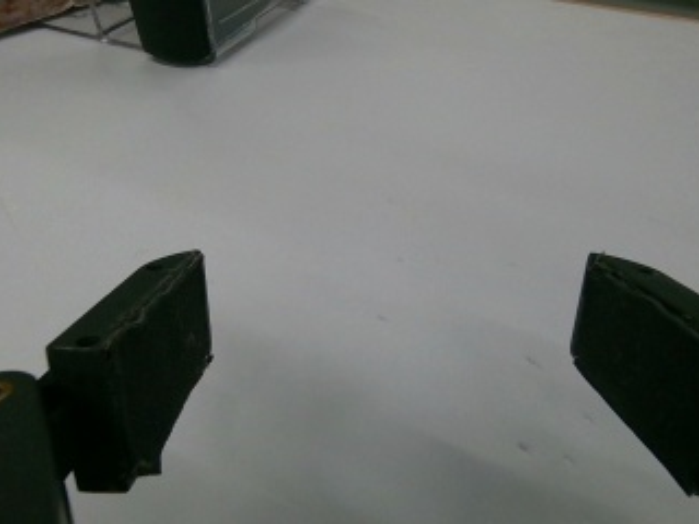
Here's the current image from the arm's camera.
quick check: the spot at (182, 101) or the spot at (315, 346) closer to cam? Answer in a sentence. The spot at (315, 346) is closest.
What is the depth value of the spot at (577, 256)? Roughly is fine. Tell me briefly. Close to 173mm.
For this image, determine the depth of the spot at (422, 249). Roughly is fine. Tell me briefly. About 173mm from the camera.
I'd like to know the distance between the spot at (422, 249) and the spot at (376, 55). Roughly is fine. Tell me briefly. Estimated: 160mm.
